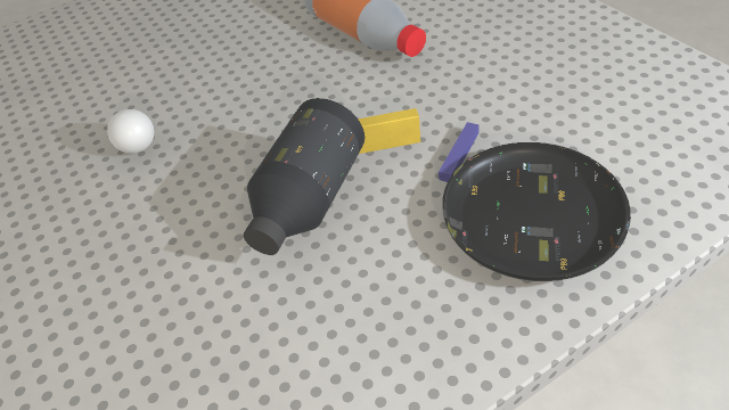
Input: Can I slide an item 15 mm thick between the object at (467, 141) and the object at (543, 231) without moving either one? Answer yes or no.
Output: No
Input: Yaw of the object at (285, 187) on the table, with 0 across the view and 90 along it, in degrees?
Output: 69
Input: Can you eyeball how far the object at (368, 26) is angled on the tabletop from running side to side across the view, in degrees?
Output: 49
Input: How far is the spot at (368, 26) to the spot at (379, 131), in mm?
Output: 151
